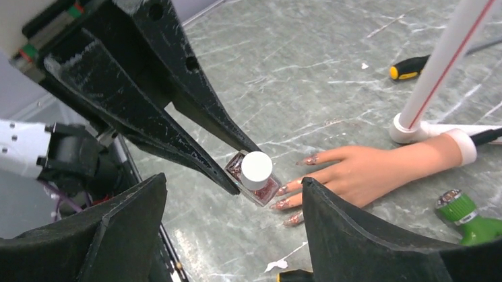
(1) Suppose you drive the end effector forward by 8 in. Would you still come up short of the black-and-yellow screwdriver at pixel x=405, y=70?
Solution: yes
(2) On which side, left or right, of the fingers is the black-and-yellow screwdriver at pixel x=405, y=70?
Solution: right
(3) To get my fingers lined up with the small bottle at pixel x=249, y=166, which way and how far do I move sideways? Give it in inches.
Solution: right: 0.3
